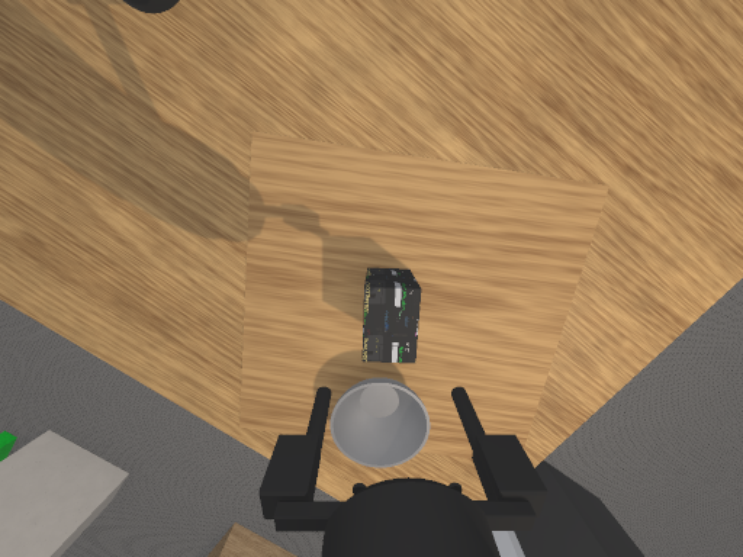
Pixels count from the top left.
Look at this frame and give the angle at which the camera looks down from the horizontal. 77 degrees
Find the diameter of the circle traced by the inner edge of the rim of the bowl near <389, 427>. 11.5 cm
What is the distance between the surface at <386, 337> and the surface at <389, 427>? 19.3 cm
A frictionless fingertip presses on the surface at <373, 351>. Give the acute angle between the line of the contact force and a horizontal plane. 90 degrees
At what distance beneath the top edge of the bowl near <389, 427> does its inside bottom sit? 4.9 cm
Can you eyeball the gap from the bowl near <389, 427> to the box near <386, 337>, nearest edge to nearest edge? 5.1 cm
